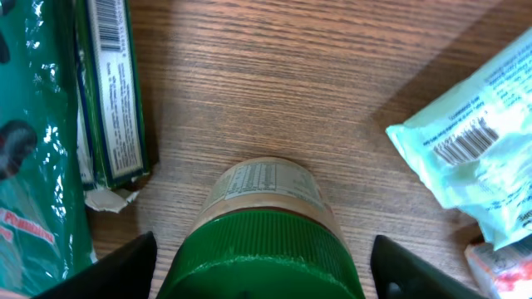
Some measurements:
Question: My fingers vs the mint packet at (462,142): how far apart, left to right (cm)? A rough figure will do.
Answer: 9 cm to the right

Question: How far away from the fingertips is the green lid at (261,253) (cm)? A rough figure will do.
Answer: 3 cm

